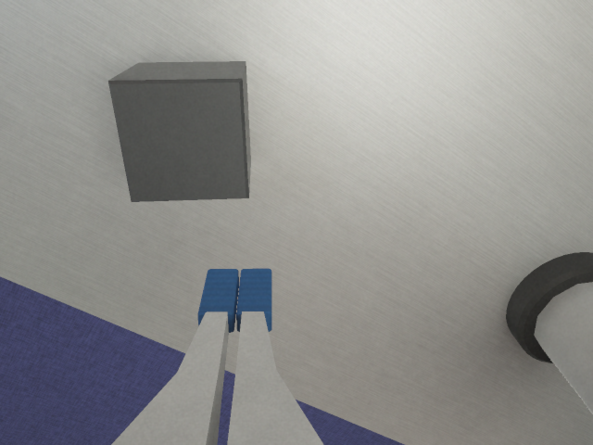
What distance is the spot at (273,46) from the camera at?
Approx. 24.0 cm.
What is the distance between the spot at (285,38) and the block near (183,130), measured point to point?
Approx. 8.2 cm.
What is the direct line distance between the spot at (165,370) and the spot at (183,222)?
Approx. 146.9 cm.
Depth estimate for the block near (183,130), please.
Approx. 20.0 cm.
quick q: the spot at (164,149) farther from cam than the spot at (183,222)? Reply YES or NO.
NO.
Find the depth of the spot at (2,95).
Approx. 24.2 cm.
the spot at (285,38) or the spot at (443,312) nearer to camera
The spot at (285,38).
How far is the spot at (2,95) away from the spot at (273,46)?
Approx. 15.0 cm.
